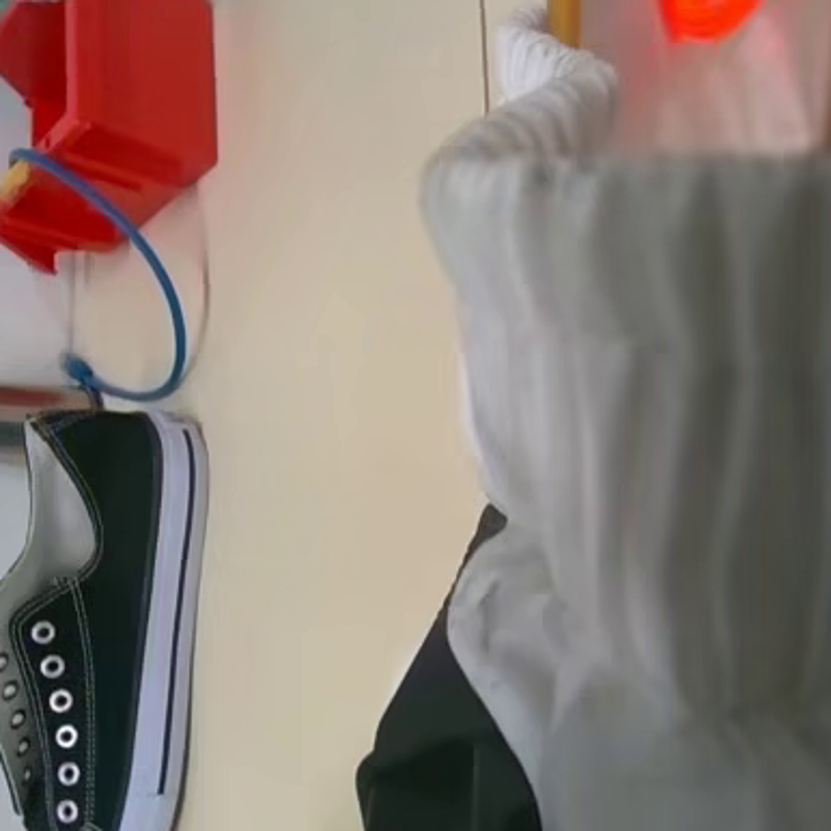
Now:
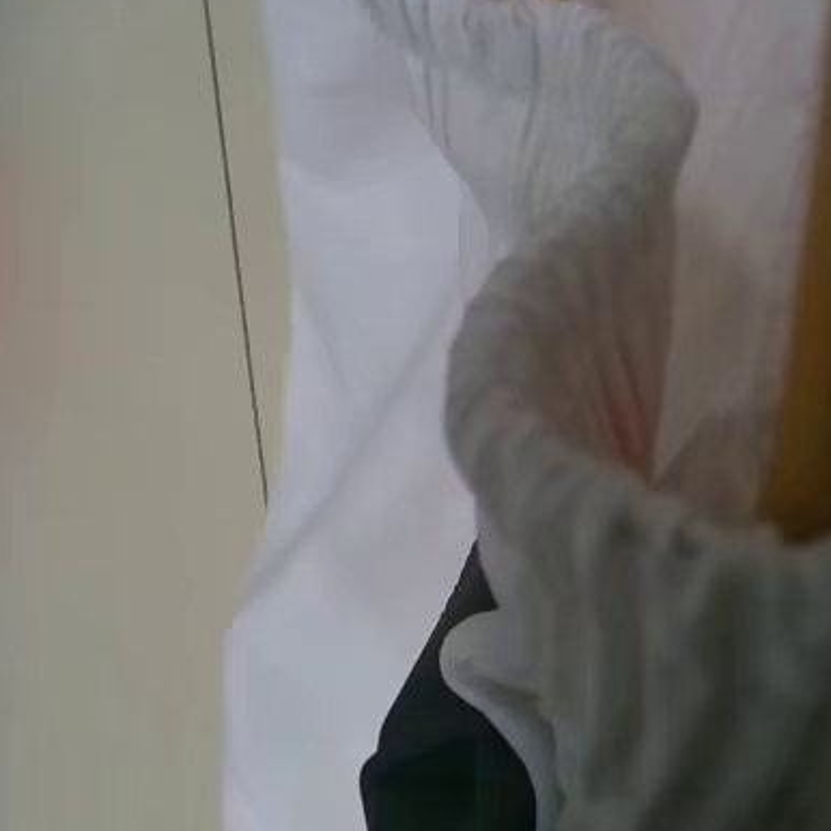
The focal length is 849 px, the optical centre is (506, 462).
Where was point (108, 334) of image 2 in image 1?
[358, 123]
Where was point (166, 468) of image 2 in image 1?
[407, 229]
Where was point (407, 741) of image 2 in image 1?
on the gripper
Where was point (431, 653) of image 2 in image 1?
on the gripper
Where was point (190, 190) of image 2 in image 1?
out of view
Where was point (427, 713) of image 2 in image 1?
on the gripper
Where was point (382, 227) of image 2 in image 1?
out of view
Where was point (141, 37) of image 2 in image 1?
out of view
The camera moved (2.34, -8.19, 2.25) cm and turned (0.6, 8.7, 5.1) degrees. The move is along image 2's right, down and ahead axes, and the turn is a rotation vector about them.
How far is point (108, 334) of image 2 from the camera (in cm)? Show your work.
Match in image 1: (358, 123)
Lens distortion: small
Corrected for the turn = (358, 123) rotated by (-0.6, -8.7, -5.1) degrees = (191, 140)
Disparity in y = 140 − 334 = -194 px
Pixels from centre = 140 − 462 = -322 px
Depth = (focal length × move down − pixels from centre × move ahead) ÷ disparity = (849 × (-8.19) − (-322) × 2.25) ÷ (-194) = (-6953.31 − (-724.5)) ÷ (-194) = -6228.81 ÷ (-194) = 32.1 cm
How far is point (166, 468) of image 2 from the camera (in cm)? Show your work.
Match in image 1: (407, 229)
Lens distortion: small
Corrected for the turn = (407, 229) rotated by (-0.6, -8.7, -5.1) degrees = (253, 247)
Disparity in y = 247 − 468 = -221 px
Pixels from centre = 247 − 462 = -215 px
Depth = (focal length × move down − pixels from centre × move ahead) ÷ disparity = (849 × (-8.19) − (-215) × 2.25) ÷ (-221) = (-6953.31 − (-483.75)) ÷ (-221) = -6469.56 ÷ (-221) = 29.3 cm
